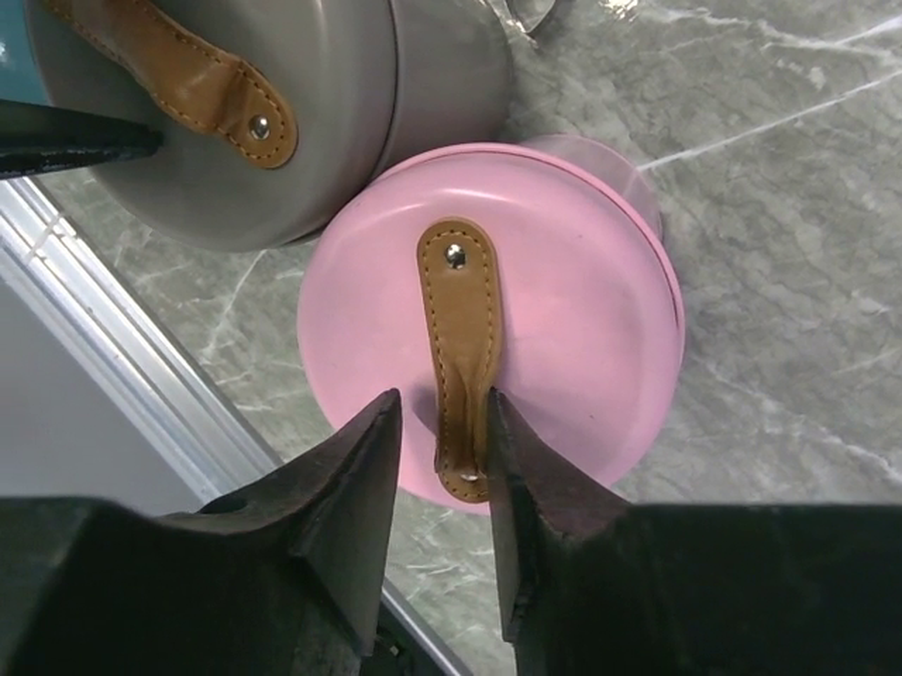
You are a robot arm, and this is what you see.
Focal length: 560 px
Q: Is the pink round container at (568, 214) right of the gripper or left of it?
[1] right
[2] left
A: 1
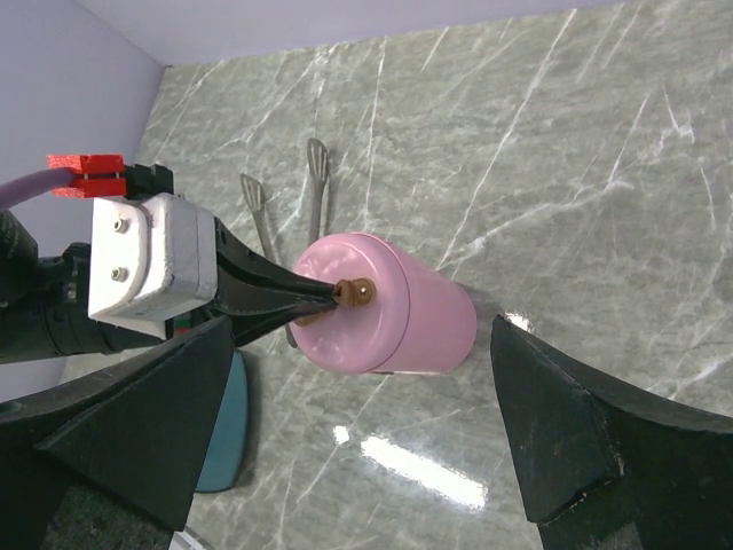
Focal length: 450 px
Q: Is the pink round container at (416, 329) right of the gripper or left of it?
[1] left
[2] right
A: 2
